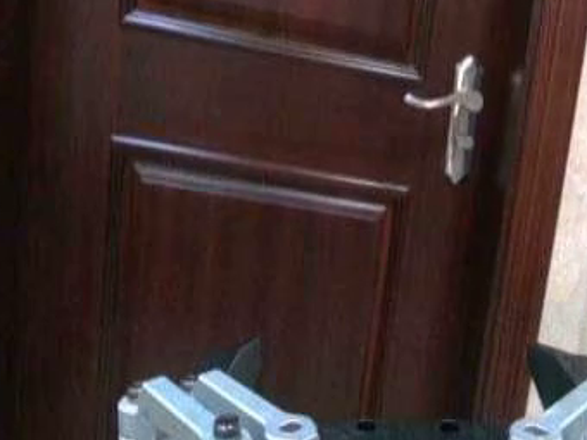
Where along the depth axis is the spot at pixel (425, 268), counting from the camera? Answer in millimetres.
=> 944 millimetres
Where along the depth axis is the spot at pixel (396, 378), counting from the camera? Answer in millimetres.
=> 985 millimetres
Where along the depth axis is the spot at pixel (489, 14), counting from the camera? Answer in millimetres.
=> 864 millimetres
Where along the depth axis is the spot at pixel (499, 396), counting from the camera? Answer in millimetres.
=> 849 millimetres
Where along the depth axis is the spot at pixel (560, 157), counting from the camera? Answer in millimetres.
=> 770 millimetres
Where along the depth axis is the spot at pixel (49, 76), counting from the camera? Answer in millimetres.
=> 892 millimetres
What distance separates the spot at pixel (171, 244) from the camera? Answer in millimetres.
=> 944 millimetres
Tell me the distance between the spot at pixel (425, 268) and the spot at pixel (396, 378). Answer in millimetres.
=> 157 millimetres
